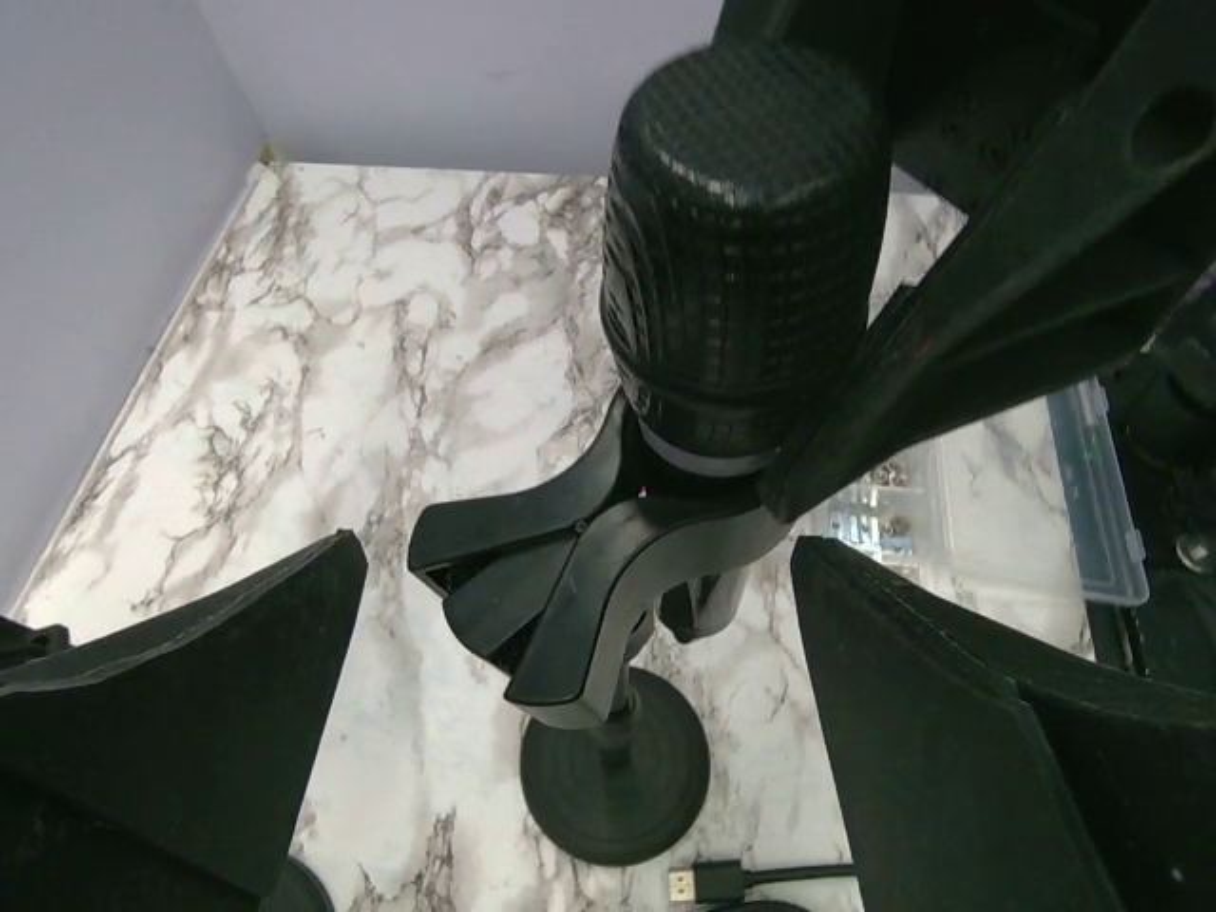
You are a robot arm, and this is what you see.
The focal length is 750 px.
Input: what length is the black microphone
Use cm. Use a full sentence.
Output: The actual length of the black microphone is close to 7.2 cm.
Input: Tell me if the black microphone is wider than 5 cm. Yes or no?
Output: No
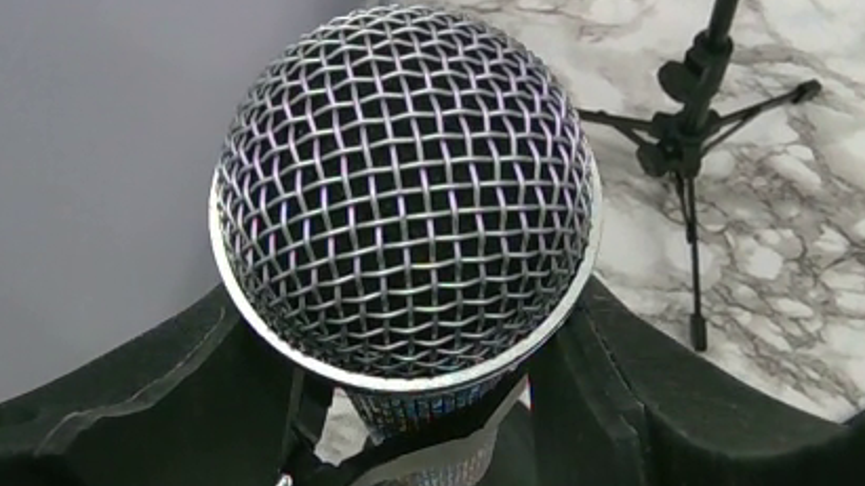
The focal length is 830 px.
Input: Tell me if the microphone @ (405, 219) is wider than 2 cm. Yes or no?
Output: Yes
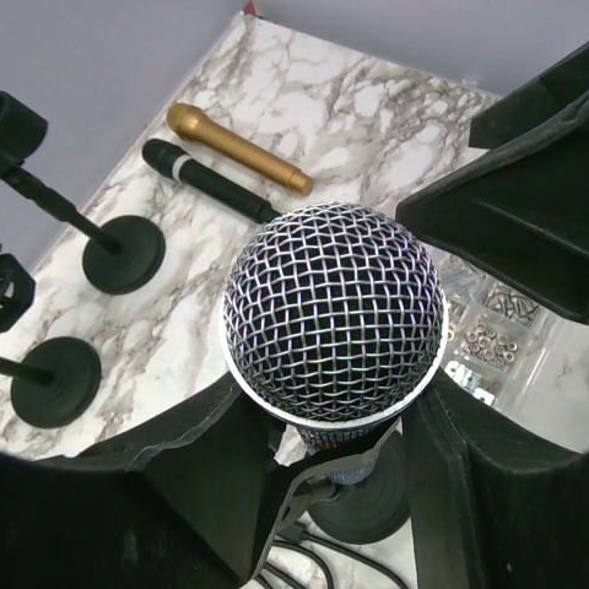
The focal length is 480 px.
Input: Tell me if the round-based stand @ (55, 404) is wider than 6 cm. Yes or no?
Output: Yes
